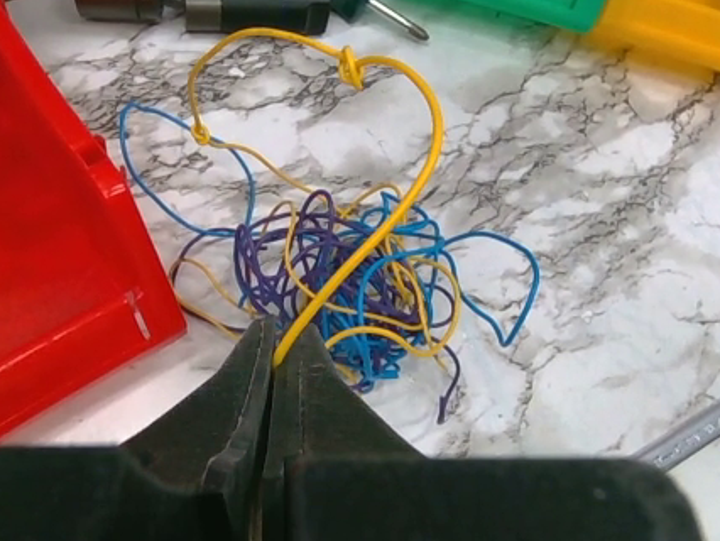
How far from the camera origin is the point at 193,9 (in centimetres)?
32.4

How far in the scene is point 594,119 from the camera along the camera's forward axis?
384mm

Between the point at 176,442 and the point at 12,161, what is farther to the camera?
the point at 12,161

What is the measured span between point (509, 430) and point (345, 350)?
0.284ft

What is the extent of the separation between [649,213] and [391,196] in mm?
147

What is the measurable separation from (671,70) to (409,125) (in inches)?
7.20

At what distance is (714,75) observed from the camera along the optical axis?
42.2cm

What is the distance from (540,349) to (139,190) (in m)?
0.20

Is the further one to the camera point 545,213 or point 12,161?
point 545,213

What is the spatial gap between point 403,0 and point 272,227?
170 mm

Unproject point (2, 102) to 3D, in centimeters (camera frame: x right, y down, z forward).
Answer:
(-16.4, -7.7, 29.0)

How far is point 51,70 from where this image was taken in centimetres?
31.3

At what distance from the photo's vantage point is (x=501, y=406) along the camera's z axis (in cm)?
30.3

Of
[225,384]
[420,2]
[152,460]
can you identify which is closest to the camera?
[152,460]

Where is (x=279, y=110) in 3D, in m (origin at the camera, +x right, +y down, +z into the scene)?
(-0.041, -0.082, 0.336)

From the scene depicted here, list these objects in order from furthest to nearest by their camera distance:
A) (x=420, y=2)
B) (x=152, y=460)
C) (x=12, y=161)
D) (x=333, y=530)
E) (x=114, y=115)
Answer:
(x=420, y=2), (x=114, y=115), (x=12, y=161), (x=152, y=460), (x=333, y=530)

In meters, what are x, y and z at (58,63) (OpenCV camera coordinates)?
(-0.149, -0.103, 0.315)

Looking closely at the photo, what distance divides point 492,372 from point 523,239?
74 mm

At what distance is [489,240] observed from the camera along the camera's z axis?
1.100 ft

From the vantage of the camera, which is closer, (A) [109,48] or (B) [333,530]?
(B) [333,530]

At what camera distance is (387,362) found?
288 mm

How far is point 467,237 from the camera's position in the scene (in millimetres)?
333

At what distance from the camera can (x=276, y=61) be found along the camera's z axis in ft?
1.14
